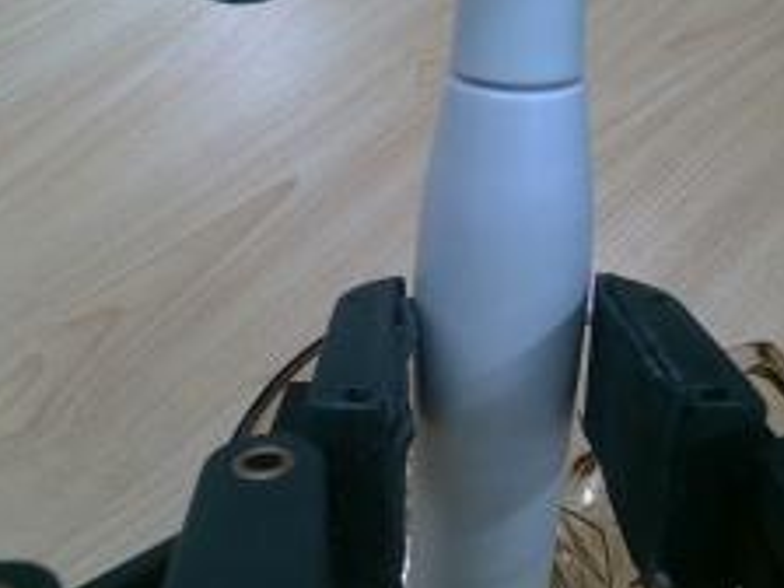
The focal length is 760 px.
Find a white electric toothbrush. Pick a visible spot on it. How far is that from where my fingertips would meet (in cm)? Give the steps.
Where the fingertips would meet: pixel (489, 341), depth ≈ 11.2 cm
White electric toothbrush: pixel (509, 190), depth ≈ 8.4 cm
Forward = object depth − fingertip depth = 8.4 − 11.2 = -2.8 cm
Right of the fingertips ≈ 0.0 cm
Down from the fingertips ≈ -1.8 cm
Straight-line distance = √(forward² + right² + down²) = √((-2.8)² + 0.0² + (-1.8)²) = 3.3 cm
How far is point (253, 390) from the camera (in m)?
0.217
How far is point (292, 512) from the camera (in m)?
0.064
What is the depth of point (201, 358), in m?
0.222
